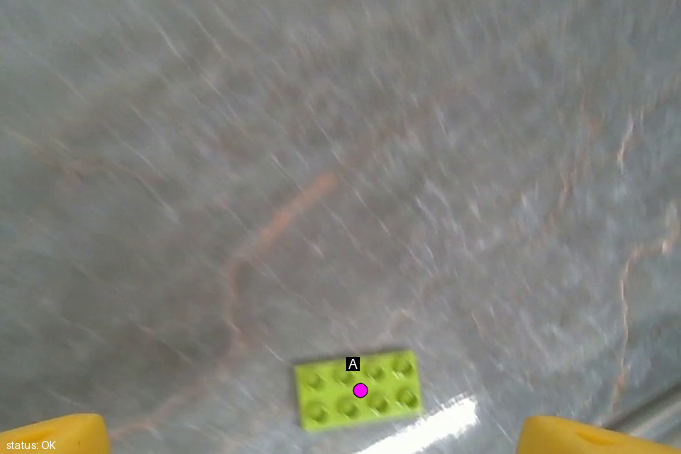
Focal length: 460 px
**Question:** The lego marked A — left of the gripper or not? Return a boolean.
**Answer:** false

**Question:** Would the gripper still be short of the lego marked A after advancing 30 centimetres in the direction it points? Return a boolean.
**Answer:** false

